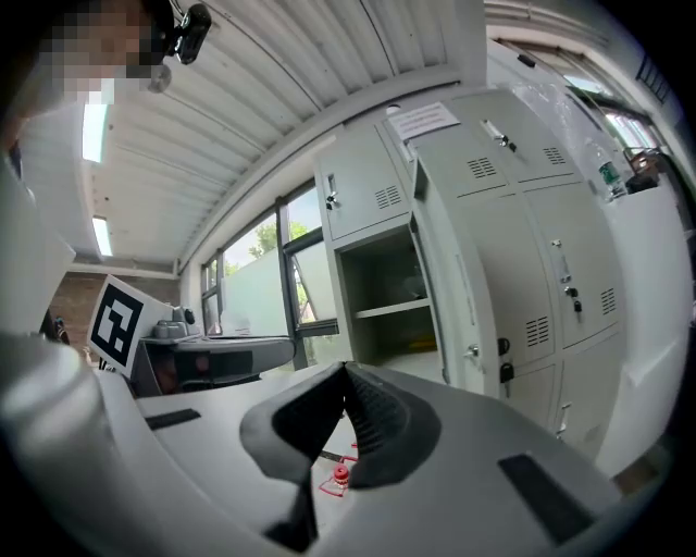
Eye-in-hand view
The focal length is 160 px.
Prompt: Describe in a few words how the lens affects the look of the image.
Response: Strong fisheye distortion with dark corners

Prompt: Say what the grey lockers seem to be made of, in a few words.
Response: Painted metal

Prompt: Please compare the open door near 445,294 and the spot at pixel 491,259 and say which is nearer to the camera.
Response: the open door near 445,294

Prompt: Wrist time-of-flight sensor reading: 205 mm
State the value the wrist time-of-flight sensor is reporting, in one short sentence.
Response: The wrist time-of-flight sensor reads 205 mm.

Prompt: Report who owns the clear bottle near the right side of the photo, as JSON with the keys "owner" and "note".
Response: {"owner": null, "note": "The photo can't show who owns the bottle."}

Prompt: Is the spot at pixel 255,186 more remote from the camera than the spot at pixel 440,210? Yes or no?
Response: yes

